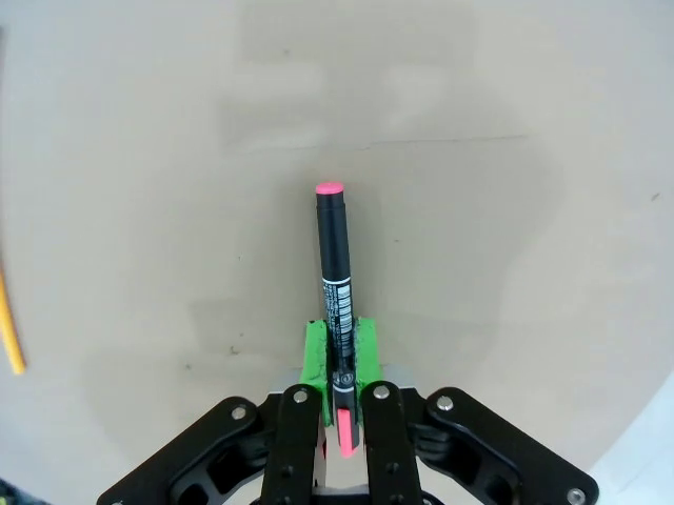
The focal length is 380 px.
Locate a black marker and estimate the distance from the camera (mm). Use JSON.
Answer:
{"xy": [334, 254], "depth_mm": 124}

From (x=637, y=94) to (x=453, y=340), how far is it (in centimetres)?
14.0

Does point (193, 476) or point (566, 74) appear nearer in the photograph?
point (193, 476)

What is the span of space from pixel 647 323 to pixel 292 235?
0.688ft

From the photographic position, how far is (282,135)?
0.400 ft

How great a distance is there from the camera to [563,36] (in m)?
0.106

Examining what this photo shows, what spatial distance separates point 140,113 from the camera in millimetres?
114

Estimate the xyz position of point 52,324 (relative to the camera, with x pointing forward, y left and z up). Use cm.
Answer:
(15.2, 14.4, -3.2)

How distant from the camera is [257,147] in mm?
123

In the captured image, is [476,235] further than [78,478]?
No

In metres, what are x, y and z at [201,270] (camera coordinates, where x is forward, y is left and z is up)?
(0.143, 0.054, -0.004)

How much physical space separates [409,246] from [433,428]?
2.81 inches

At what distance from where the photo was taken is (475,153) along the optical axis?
5.02 inches

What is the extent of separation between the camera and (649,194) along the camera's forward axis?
13.6cm

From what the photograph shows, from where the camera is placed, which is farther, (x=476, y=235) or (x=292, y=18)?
(x=476, y=235)

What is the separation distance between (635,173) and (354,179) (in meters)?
0.128

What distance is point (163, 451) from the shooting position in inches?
3.12

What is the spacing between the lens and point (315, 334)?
5.36 inches
